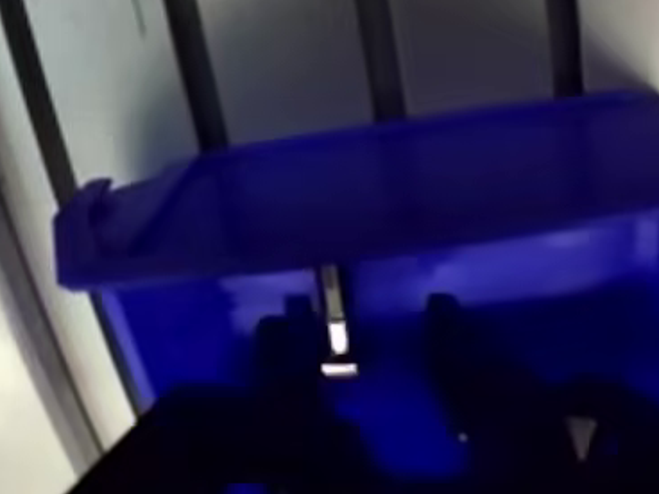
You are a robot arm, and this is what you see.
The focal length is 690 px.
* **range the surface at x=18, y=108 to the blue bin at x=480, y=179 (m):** 0.136
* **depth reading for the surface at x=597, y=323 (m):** 0.201
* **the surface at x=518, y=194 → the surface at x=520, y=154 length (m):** 0.023
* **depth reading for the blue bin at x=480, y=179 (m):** 0.138
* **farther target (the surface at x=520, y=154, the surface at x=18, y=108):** surface at x=18, y=108
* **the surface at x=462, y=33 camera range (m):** 0.171
